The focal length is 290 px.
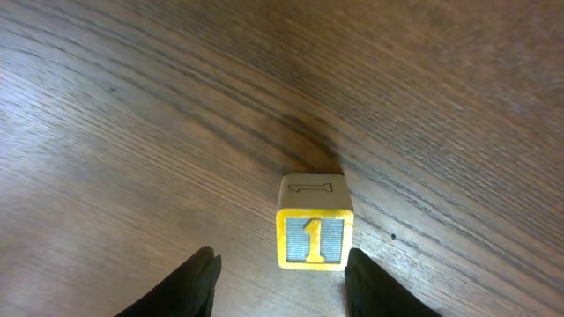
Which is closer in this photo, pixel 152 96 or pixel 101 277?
pixel 152 96

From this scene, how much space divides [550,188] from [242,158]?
14.7cm

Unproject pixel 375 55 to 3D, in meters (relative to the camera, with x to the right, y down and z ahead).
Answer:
(0.040, -0.043, 0.119)

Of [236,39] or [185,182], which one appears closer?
[236,39]

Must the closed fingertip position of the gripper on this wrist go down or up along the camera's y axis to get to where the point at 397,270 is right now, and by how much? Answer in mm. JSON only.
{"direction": "down", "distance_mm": 28}

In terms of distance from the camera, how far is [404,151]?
5.25 inches

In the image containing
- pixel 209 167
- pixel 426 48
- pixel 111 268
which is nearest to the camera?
pixel 426 48

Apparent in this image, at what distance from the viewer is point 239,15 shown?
0.386 feet

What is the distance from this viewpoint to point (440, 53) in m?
0.117

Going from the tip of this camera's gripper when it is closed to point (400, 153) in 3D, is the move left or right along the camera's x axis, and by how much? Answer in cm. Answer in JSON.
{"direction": "right", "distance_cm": 5.7}

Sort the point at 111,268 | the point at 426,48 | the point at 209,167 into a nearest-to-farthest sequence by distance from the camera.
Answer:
the point at 426,48 → the point at 209,167 → the point at 111,268

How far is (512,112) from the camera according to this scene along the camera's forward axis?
4.87 inches

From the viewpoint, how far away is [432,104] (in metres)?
0.125

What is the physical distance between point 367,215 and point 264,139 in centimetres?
6.5

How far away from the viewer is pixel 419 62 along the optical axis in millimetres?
119

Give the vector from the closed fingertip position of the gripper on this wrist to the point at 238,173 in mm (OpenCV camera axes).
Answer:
(-20, -27, 48)

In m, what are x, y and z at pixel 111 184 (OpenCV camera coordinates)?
(-0.089, 0.014, 0.151)

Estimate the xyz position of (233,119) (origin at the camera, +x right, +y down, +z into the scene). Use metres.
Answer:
(-0.021, -0.018, 0.134)

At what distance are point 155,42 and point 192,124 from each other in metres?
0.039

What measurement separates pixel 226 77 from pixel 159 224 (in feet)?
0.296

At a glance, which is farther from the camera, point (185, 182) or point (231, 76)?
point (185, 182)

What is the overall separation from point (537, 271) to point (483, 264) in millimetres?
28

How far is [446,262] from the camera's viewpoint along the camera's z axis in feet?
0.501

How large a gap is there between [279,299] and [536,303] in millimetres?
143

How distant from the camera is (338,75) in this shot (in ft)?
0.403

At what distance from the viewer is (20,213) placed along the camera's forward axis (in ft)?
0.537

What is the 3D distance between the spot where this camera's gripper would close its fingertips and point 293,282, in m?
0.081
